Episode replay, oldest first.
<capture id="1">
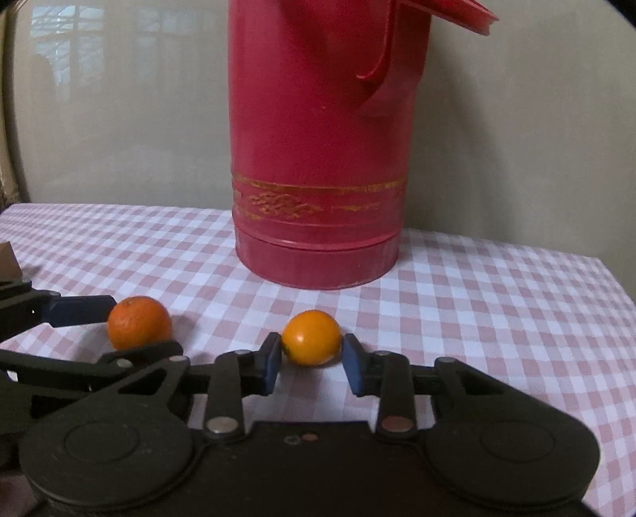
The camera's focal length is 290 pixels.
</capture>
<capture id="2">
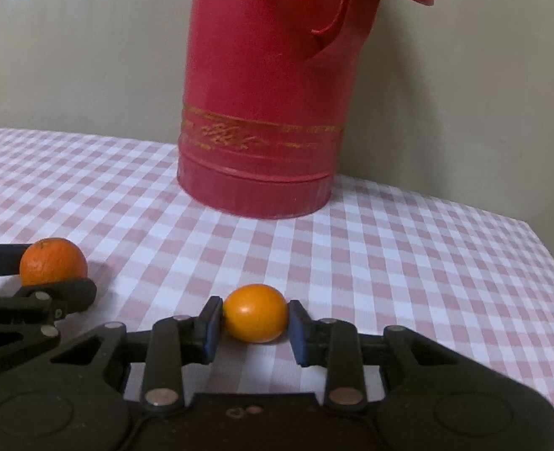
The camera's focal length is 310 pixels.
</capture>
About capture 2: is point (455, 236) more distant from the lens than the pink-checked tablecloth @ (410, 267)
yes
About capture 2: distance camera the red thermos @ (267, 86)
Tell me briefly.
It's 7.9 in away.
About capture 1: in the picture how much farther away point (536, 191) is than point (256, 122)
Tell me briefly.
About 3.9 in further away.
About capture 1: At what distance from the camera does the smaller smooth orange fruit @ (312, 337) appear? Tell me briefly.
Looks like 5.3 in.
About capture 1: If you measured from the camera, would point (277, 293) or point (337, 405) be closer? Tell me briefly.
point (337, 405)
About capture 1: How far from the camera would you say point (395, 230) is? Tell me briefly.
That's 9.0 in.
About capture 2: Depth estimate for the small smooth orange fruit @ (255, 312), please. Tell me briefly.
Close to 5.1 in.
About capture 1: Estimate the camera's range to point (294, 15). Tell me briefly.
The camera is 4.8 in from point (294, 15).
